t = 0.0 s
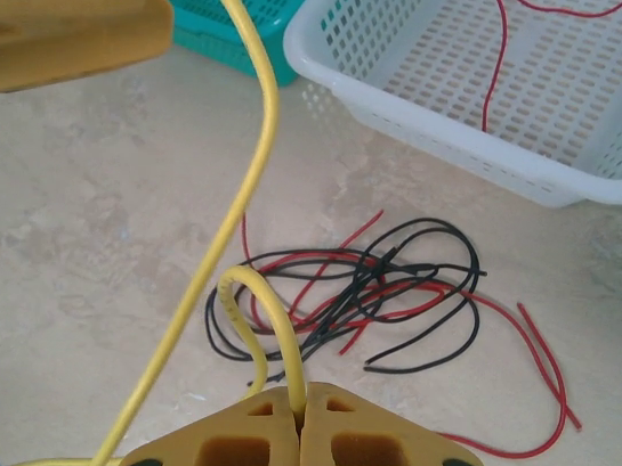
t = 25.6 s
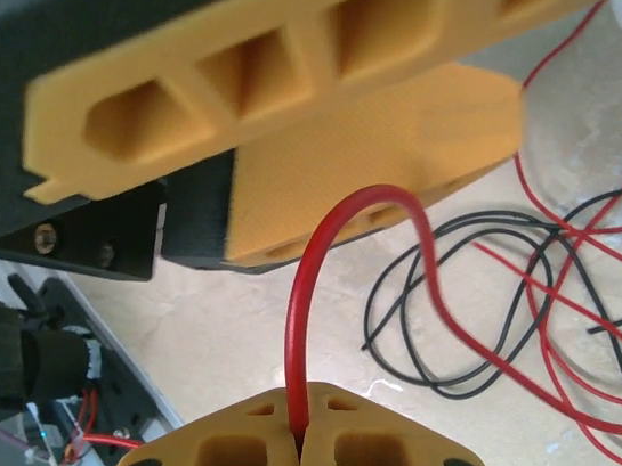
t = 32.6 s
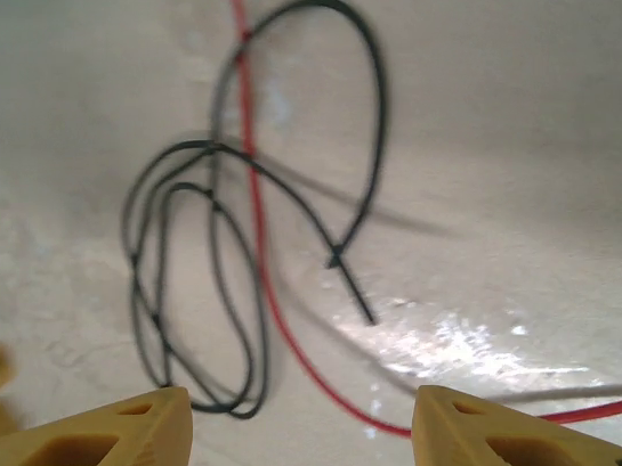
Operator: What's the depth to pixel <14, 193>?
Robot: 299 mm
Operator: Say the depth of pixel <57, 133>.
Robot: 254 mm
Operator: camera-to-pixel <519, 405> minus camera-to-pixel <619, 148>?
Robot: 27 mm
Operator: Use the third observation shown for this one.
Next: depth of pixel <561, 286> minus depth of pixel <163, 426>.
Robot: 55 mm
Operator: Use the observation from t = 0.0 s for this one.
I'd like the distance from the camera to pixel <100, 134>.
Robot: 473 mm
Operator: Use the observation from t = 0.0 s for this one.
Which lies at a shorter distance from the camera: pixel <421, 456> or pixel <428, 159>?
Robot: Pixel <421, 456>
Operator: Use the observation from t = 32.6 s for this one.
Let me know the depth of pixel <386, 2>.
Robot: 141 mm
